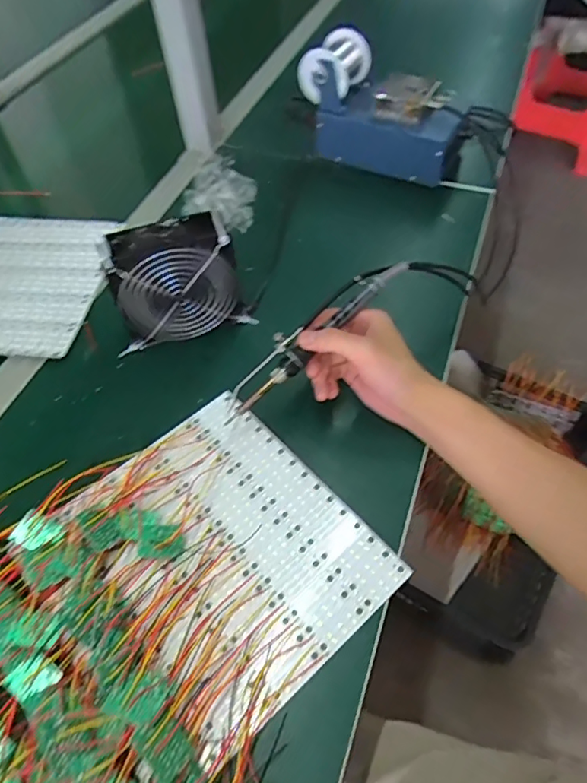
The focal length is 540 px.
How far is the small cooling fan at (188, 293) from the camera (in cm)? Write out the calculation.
Edges: (112, 296), (237, 265)
True size across the view ≈ 12.7 cm
Size in pixels = sqrt((237 - 112)^2 + (296 - 265)^2) = 129 px
Depth = focal length * true size / size in pixels = 540 * 12.7 / 129 = 53.2 cm
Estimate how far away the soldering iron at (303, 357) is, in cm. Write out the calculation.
Edges: (226, 423), (391, 266)
True size across the view ≈ 20.7 cm
Size in pixels = sqrt((391 - 226)^2 + (423 - 266)^2) = 228 px
Depth = focal length * true size / size in pixels = 540 * 20.7 / 228 = 49.0 cm
